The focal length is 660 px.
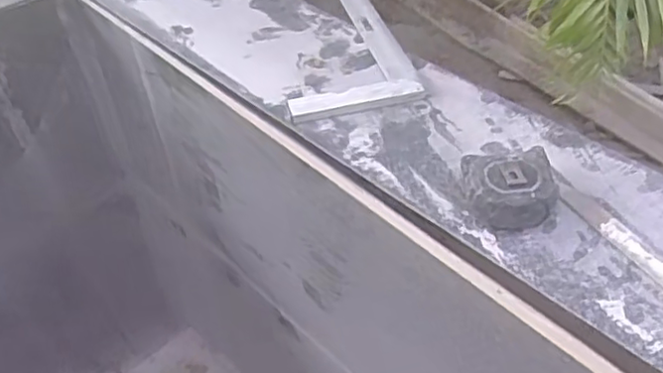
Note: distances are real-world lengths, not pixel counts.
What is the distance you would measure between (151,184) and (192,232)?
0.20 m

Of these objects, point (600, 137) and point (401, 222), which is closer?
point (401, 222)

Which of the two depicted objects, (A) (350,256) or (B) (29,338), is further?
(B) (29,338)

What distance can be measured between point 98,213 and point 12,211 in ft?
0.54

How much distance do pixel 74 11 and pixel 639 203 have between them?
3.153 feet

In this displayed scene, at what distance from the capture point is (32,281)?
4.669 feet

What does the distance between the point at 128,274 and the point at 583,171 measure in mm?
1141

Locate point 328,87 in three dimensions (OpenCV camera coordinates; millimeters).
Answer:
(-4, -122, 819)

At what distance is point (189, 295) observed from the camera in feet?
5.21

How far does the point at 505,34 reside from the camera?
3.503 ft

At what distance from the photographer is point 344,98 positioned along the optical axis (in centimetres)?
77.5

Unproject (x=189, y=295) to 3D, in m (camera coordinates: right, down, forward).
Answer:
(-0.342, 0.262, 1.588)

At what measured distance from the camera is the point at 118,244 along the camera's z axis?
1479mm

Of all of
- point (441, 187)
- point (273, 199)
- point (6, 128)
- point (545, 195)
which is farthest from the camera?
point (6, 128)

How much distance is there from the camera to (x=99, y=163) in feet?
4.36

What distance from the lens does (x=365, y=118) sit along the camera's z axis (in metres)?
0.76

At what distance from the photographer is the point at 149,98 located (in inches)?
43.60

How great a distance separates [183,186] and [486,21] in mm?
596

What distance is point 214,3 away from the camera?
1014mm

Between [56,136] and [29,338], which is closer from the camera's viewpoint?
[56,136]

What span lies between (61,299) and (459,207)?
3.705 feet

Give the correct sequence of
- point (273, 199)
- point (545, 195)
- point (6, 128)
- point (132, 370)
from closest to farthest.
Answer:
point (545, 195), point (273, 199), point (6, 128), point (132, 370)

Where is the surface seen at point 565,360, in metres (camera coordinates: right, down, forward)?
(0.208, 0.155, 0.569)
